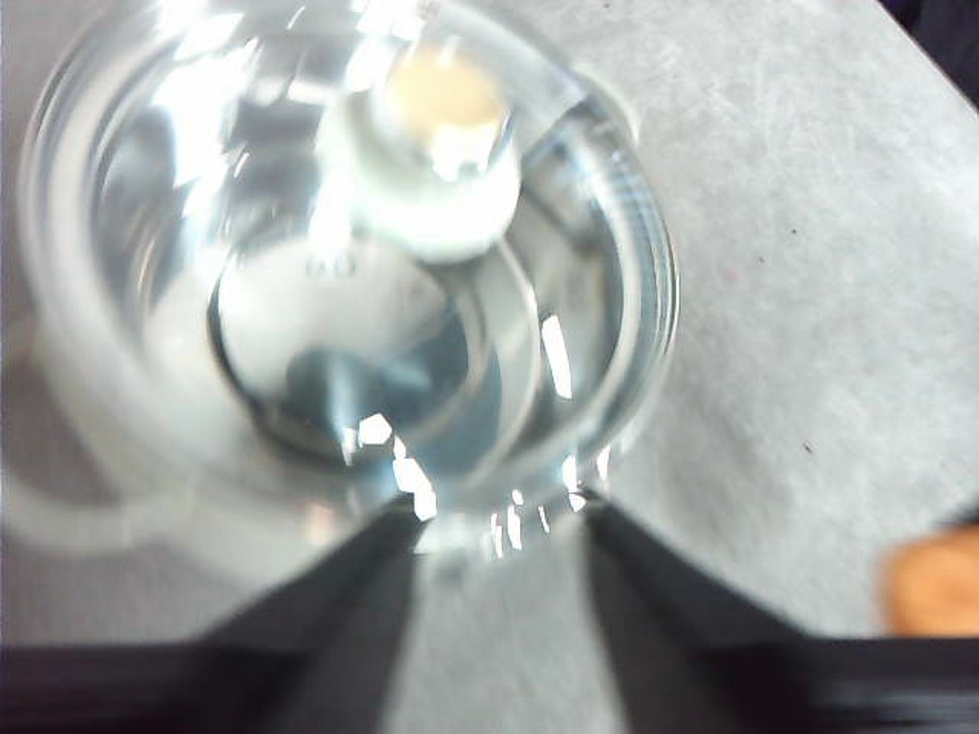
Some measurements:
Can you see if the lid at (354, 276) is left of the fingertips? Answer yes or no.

Yes

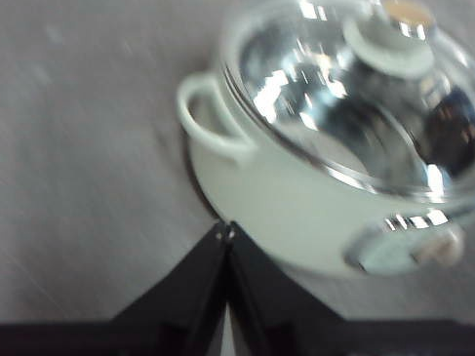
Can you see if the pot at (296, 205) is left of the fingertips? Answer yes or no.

No

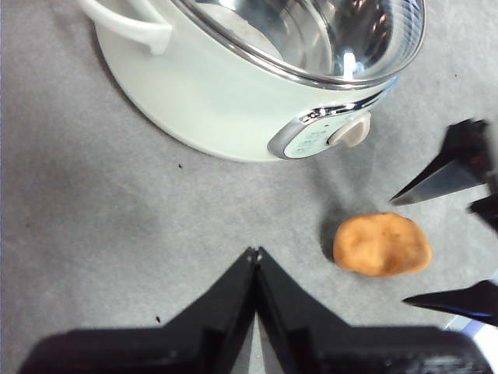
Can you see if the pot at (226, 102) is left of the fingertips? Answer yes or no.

Yes

